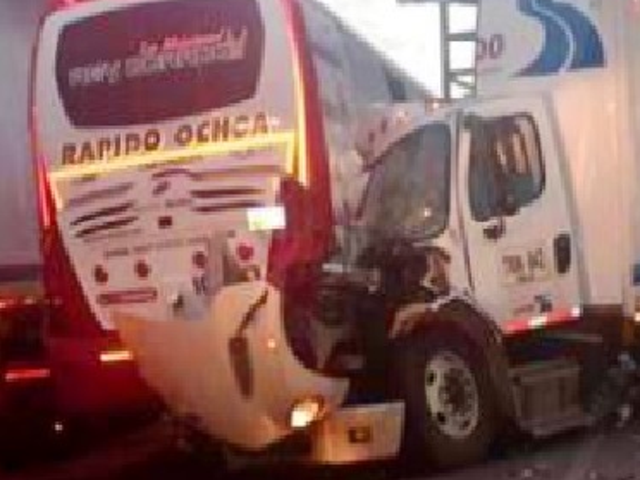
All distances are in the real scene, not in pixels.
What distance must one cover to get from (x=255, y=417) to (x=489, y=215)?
311 centimetres

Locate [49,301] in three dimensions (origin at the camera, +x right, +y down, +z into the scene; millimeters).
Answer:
(-1780, 407, 13481)

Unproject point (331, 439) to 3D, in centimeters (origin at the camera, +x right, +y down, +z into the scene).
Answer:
(7, 124, 1272)

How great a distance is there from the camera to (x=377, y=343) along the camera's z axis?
13222mm

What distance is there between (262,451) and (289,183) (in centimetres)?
174

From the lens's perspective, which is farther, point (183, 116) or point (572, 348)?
point (572, 348)

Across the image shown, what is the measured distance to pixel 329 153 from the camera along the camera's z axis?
1270 centimetres

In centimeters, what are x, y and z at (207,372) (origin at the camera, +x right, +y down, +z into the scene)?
(-66, 77, 1196)

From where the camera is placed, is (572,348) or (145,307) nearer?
(145,307)

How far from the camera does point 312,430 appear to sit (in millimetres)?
12765

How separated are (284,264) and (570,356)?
12.4 feet

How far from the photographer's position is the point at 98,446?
654 inches

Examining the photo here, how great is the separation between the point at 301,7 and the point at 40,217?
2320 millimetres

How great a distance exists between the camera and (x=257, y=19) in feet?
41.3

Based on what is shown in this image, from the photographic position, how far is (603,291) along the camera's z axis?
1545 cm

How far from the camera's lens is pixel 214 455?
13.9 m

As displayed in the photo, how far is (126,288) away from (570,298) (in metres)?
3.92

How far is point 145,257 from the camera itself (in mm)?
12789

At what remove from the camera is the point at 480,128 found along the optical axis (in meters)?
14.5

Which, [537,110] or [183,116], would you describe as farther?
[537,110]

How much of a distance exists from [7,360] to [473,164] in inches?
148
